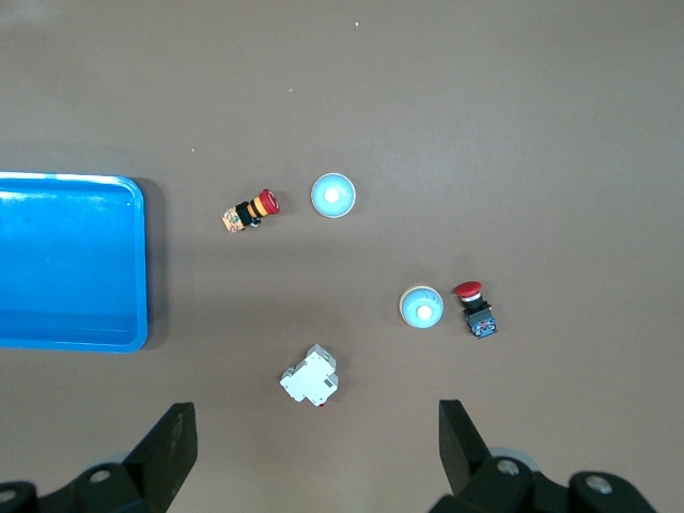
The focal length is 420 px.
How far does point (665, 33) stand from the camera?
1.835 feet

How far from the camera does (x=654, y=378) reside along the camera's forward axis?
626 mm

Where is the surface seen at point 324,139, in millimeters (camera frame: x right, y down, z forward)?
(-29, -171, 596)

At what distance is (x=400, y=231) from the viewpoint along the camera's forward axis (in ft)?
2.002

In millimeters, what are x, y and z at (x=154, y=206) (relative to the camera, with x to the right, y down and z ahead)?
(-285, -77, 617)

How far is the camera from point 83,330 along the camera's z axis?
64.2 centimetres

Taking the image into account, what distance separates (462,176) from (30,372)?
74.3 centimetres

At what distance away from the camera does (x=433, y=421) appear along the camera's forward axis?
2.131 ft

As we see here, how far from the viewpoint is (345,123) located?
1.940ft

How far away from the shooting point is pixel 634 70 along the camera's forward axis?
22.33 inches

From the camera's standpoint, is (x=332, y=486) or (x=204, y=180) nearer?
(x=204, y=180)

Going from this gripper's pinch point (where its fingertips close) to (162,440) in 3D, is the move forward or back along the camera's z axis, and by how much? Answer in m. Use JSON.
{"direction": "back", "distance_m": 0.041}

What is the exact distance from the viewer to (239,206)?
0.586 m

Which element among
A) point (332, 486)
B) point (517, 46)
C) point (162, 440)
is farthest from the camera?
point (332, 486)

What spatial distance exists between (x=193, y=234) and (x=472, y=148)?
0.429m

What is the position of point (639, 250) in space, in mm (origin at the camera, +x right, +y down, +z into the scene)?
(433, -11, 600)

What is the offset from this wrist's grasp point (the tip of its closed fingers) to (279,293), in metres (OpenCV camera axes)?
(-0.088, -0.006, 0.465)

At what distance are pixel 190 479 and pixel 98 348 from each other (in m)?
0.264

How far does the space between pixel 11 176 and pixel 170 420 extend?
0.641m

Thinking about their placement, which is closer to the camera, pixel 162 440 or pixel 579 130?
pixel 162 440

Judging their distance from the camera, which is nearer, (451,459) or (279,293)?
(451,459)

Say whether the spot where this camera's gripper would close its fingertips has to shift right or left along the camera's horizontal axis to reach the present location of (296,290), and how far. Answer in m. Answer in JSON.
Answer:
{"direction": "left", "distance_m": 0.062}

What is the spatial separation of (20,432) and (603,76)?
104.9 cm

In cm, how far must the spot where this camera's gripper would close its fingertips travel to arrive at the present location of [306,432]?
54.4

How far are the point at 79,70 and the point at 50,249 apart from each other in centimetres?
27.0

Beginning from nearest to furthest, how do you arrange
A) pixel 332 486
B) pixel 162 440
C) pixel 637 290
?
pixel 162 440 → pixel 637 290 → pixel 332 486

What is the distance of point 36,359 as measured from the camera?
2.155ft
